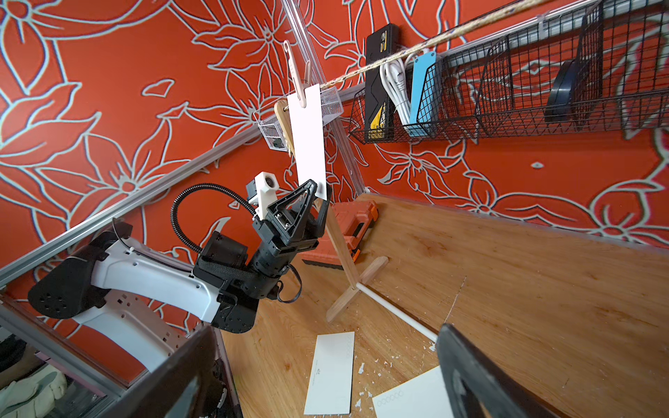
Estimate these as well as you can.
Less than 200 millimeters from the camera: is that where point (590, 55) is? -> no
Less than 180 millimeters from the camera: is that where point (305, 137) is? -> no
Less than 200 millimeters from the camera: is that where point (237, 325) is? -> no
Less than 700 millimeters from the camera: is that where point (311, 113) is? -> yes
Less than 200 millimeters from the camera: is that where point (550, 29) is? -> no
Less than 200 millimeters from the camera: is that where point (574, 367) is? -> no
